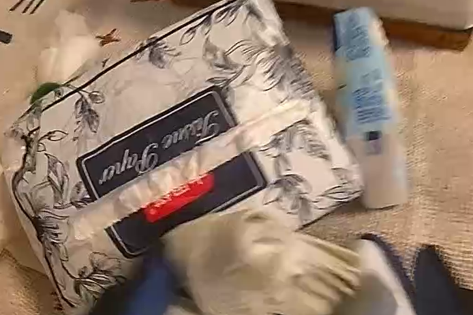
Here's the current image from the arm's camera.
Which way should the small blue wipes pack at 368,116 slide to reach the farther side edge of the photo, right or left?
left
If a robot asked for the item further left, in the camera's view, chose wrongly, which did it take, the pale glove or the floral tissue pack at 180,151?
the pale glove
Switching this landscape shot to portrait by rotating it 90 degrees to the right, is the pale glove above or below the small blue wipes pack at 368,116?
above
